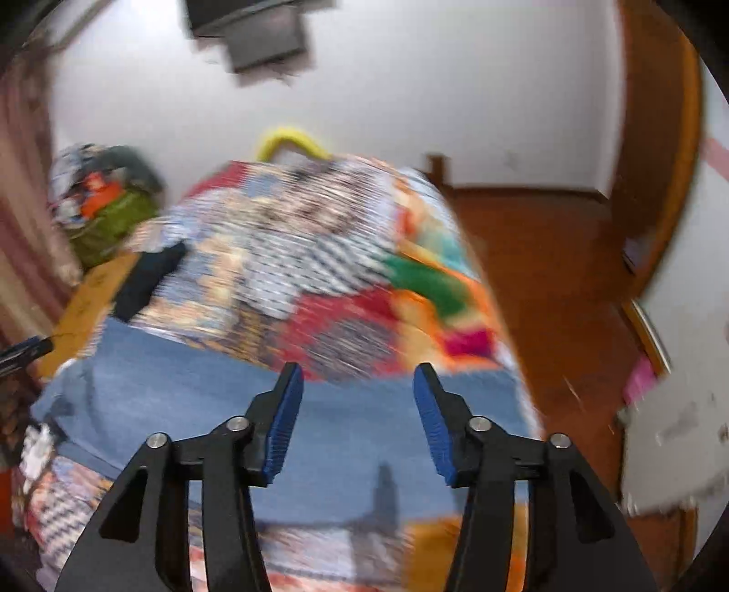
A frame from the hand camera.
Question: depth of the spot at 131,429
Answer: 209 millimetres.

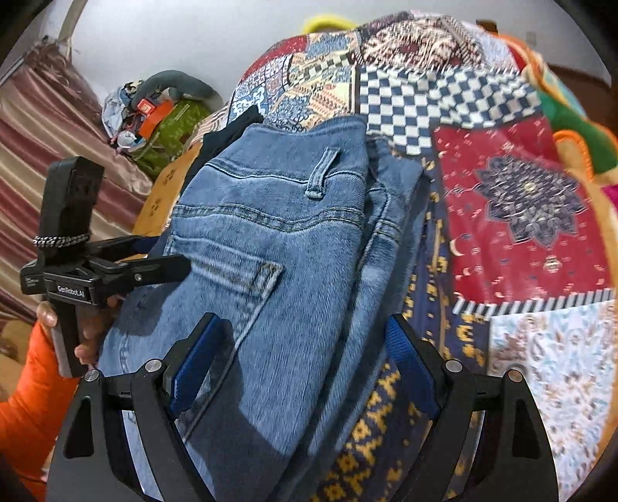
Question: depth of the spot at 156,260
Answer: 133 millimetres.

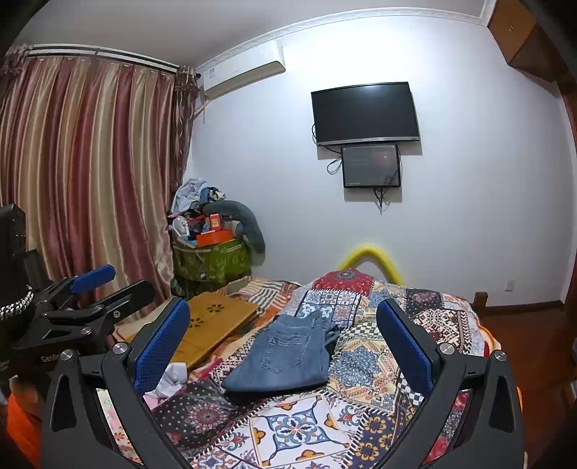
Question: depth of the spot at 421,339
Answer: 72 millimetres.

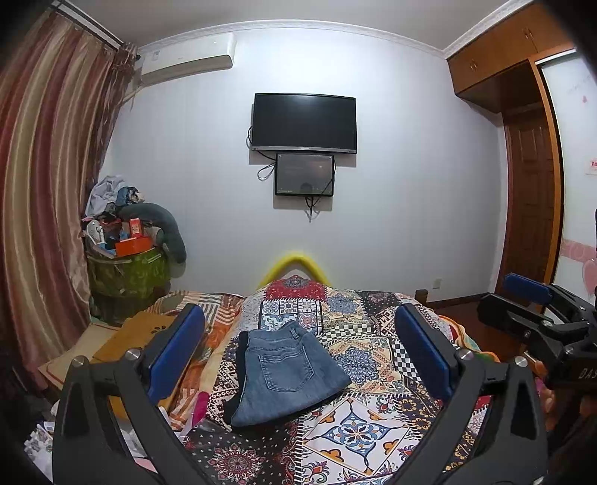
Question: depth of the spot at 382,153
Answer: 1555 millimetres.

